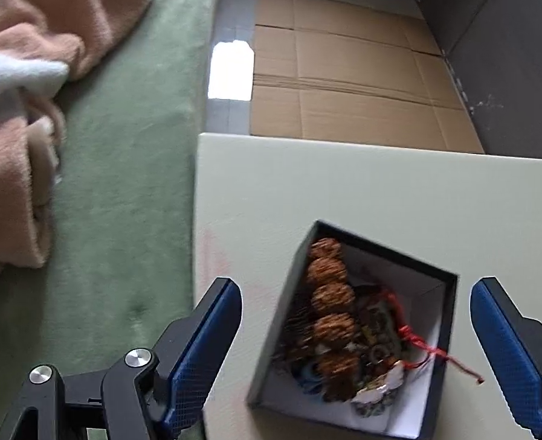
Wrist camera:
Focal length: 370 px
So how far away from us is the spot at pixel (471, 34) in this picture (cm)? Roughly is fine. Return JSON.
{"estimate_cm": 97}

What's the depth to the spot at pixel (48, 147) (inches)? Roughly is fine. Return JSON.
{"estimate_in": 9}

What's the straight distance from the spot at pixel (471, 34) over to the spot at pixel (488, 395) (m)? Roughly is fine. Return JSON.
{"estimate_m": 1.15}

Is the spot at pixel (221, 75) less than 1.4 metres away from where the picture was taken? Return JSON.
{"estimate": true}

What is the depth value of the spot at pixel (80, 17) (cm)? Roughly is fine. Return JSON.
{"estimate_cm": 29}

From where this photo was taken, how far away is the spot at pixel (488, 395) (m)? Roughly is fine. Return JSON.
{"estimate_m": 0.24}

